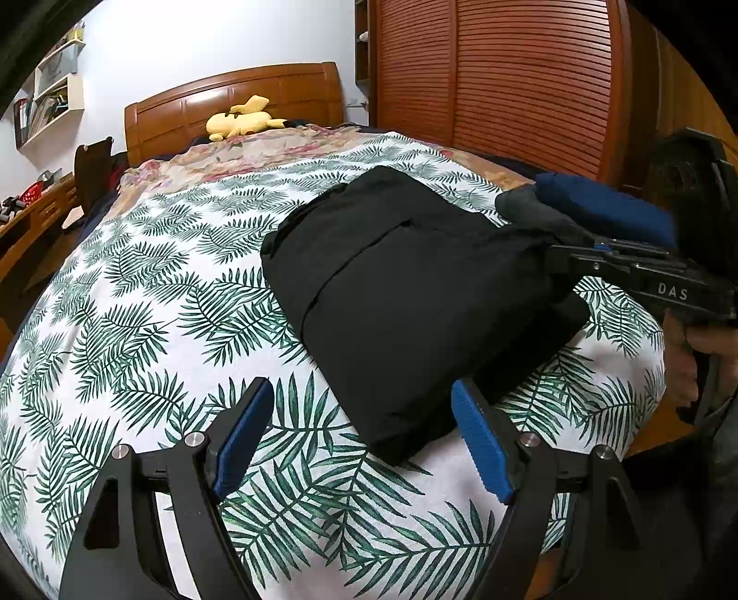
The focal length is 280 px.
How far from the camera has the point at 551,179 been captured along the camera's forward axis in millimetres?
359

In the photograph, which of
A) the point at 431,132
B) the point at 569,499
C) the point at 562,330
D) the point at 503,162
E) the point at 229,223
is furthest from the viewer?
the point at 431,132

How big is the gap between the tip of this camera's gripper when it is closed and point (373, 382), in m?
0.044

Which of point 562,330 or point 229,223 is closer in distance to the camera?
point 562,330

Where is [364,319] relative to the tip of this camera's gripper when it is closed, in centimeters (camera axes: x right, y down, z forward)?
(0.2, -3.0, 6.5)

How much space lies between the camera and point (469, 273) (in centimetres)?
17.8

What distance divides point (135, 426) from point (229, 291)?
20.3cm

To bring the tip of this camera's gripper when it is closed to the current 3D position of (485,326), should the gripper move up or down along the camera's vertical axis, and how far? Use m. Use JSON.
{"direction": "up", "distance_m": 0.026}

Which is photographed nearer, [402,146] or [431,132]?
[402,146]

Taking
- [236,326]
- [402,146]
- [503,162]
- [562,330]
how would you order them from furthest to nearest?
[402,146]
[503,162]
[236,326]
[562,330]

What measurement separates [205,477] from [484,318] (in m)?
0.160

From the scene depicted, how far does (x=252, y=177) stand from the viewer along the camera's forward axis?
0.750 metres

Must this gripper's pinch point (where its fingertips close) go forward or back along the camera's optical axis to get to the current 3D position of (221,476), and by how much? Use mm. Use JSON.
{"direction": "back", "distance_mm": 69}

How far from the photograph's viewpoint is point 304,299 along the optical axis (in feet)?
0.802

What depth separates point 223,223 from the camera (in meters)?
0.500

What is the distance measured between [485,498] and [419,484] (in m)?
0.047

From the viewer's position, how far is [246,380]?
231 mm

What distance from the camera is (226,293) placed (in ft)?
1.082

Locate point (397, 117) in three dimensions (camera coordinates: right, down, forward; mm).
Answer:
(193, -1045, 1266)

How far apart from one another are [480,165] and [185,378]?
2.644 feet

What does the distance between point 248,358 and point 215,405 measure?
0.057m

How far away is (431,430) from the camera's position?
169mm

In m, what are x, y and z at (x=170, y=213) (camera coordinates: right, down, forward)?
(-0.482, -0.250, 0.569)

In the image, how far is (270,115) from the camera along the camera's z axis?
138.2 centimetres

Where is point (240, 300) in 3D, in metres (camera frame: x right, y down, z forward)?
(-0.144, -0.014, 0.318)

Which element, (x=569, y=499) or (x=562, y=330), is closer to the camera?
(x=569, y=499)

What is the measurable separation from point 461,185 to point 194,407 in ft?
2.209
